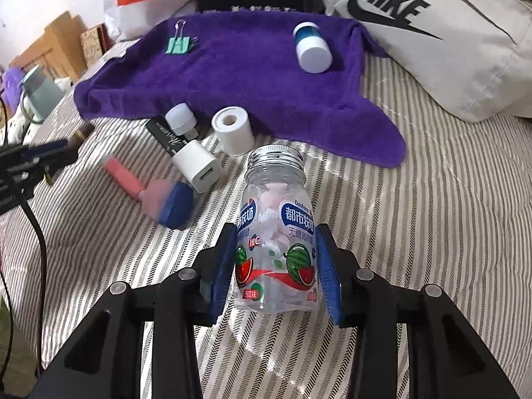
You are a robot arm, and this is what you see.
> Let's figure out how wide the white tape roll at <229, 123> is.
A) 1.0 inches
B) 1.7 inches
A
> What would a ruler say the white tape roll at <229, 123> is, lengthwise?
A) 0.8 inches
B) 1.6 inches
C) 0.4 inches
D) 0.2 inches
B
